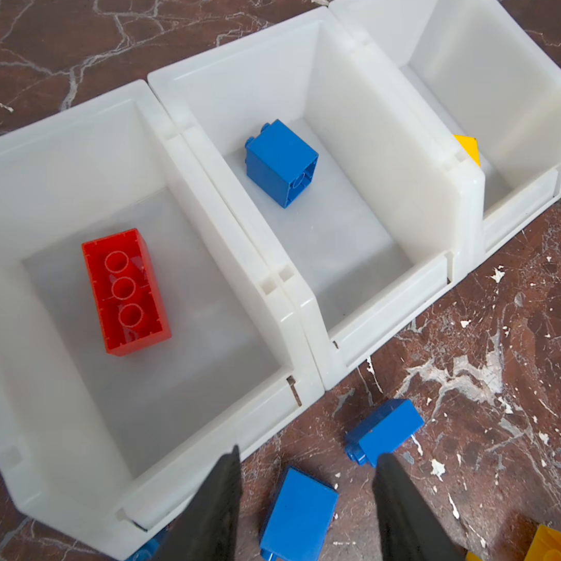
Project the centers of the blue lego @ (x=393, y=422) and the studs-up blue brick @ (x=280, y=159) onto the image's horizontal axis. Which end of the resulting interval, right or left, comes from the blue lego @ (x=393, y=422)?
right
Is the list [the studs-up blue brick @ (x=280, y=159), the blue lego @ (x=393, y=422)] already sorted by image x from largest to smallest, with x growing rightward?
no
